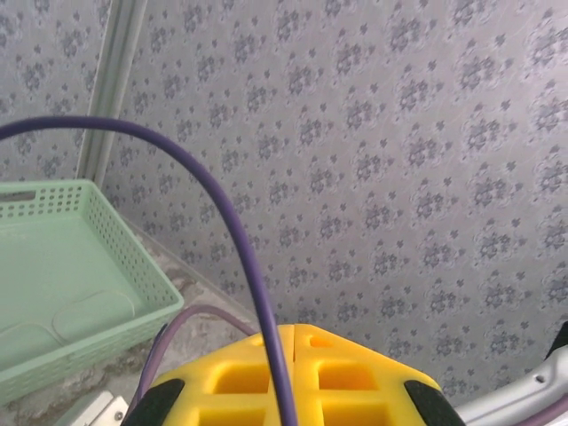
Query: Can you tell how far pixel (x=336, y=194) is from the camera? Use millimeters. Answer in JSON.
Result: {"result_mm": 616}
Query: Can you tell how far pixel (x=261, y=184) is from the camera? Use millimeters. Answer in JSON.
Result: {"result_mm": 665}
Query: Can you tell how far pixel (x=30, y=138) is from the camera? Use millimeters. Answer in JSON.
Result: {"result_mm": 649}
